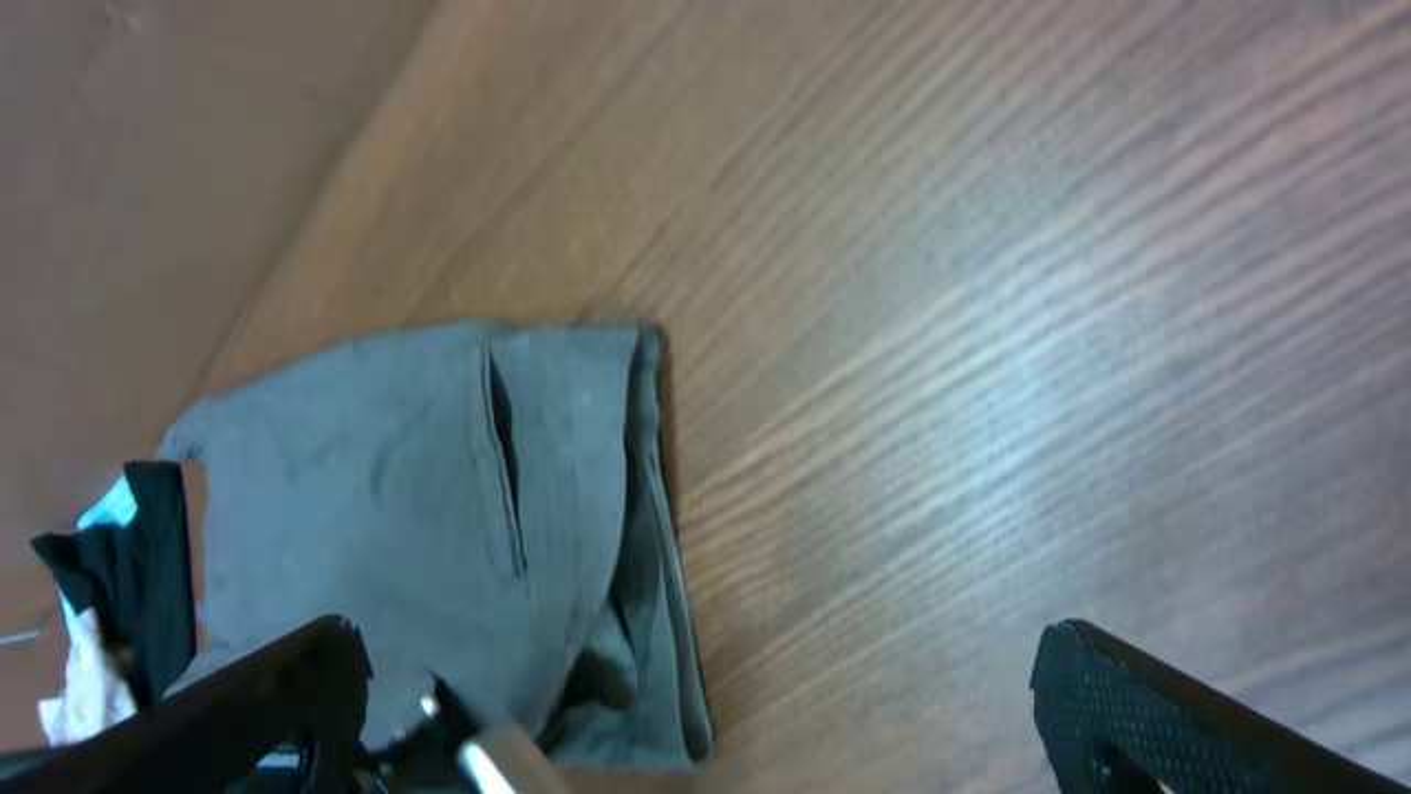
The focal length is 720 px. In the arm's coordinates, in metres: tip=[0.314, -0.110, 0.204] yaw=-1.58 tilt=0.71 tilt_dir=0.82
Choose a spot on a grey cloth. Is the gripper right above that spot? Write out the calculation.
Grey cloth: at (437, 503)
Going straight down, the gripper lands at: (1000, 499)
Offset right in the picture ≈ -0.334 m
Offset up in the picture ≈ -0.025 m
Picture right, in the arm's axes = (cos(yaw), sin(yaw)) = (cos(-1.58), sin(-1.58)) = (-0.009, -1.000)
Picture up, in the arm's axes = (-sin(yaw), cos(yaw)) = (1.000, -0.009)
Move = offset right × picture right + offset up × picture up = -0.334 × (-0.009, -1.000) + (-0.025) × (1.000, -0.009) = (-0.022, 0.334) m
Target = tip + move = (0.314, -0.110) + (-0.022, 0.334) = (0.292, 0.224) m
Distance to move = √((-0.022)² + 0.334²) = 0.335 m
Lined up (within 0.02 m)? 0.335 ≥ 0.02, so no
